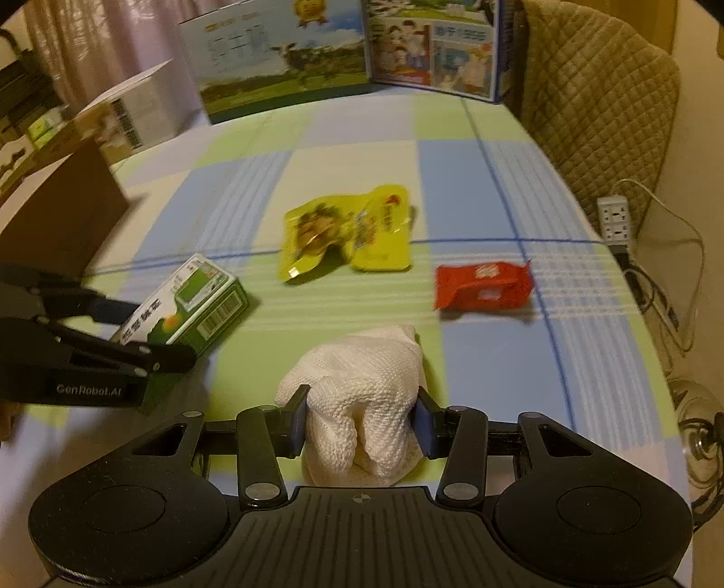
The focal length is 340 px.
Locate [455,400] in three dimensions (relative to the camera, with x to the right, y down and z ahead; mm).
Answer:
(53, 50, 183)

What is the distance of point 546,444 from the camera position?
0.245 feet

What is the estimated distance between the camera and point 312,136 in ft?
1.256

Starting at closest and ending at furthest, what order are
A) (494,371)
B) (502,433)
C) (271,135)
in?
(502,433), (494,371), (271,135)

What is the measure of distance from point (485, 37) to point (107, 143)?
2.116 feet

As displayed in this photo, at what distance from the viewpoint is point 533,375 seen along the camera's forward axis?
7.27 inches

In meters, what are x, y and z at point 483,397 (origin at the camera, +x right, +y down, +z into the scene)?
(0.069, 0.049, 0.182)

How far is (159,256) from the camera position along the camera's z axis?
0.286m

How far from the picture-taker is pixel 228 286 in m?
0.213

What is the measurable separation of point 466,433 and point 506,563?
43 millimetres

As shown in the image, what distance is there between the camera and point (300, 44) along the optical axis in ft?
1.233

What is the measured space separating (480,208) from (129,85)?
1.886 ft

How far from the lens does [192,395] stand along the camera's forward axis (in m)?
0.200

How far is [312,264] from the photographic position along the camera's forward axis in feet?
0.787

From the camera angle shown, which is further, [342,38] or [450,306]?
[342,38]

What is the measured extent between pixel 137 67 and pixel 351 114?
58.18 inches

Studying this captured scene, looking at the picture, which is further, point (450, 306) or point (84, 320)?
point (84, 320)
